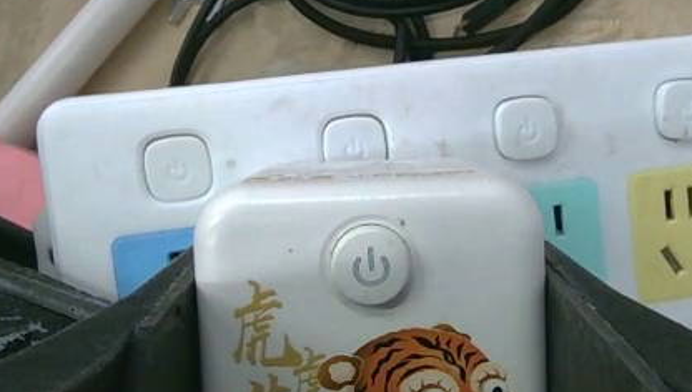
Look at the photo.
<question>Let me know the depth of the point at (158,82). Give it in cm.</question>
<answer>37.3cm</answer>
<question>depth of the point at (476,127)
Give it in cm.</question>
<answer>17.1cm</answer>
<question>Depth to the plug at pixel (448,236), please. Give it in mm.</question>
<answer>113mm</answer>
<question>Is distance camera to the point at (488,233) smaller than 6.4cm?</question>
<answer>no</answer>
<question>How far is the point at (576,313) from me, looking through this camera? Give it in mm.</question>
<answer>108mm</answer>
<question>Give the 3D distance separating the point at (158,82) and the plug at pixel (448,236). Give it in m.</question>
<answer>0.290m</answer>
